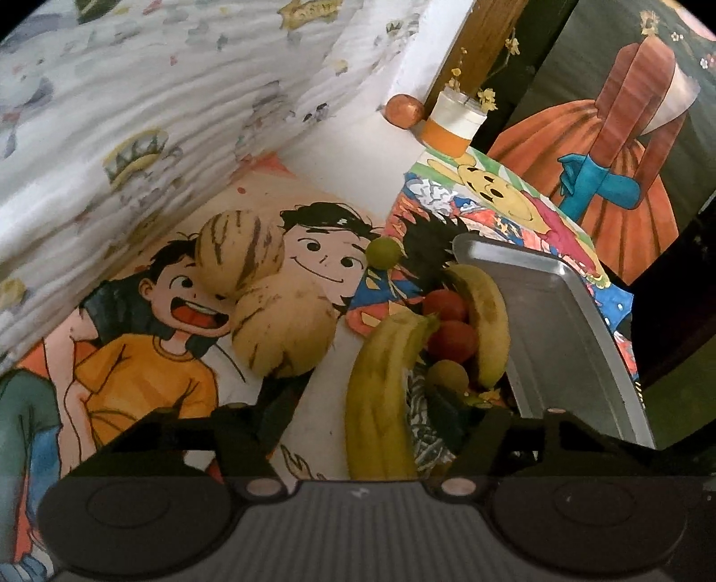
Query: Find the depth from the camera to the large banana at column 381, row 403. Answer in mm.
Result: About 147 mm from the camera.
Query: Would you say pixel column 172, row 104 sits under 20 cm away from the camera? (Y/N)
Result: Y.
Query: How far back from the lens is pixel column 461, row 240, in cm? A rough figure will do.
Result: The camera is 31 cm from pixel column 461, row 240.
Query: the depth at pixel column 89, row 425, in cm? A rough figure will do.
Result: The depth is 11 cm.
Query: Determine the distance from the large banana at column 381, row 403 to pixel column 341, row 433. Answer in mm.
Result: About 31 mm apart.
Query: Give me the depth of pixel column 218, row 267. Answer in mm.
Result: The camera is 159 mm from pixel column 218, row 267.
